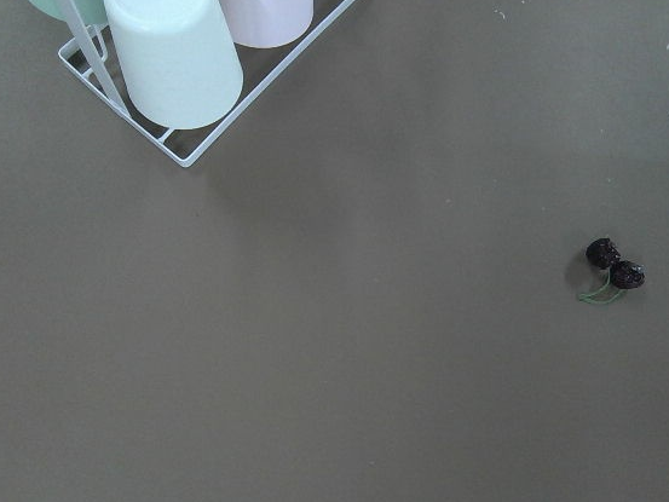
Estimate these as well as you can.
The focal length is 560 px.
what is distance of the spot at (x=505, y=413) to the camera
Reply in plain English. Roughly 0.438 metres.
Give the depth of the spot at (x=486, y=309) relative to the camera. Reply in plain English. I'd say 0.453 metres.
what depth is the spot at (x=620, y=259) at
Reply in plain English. The depth is 0.478 metres.
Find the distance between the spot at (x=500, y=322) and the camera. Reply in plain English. About 0.453 metres from the camera.
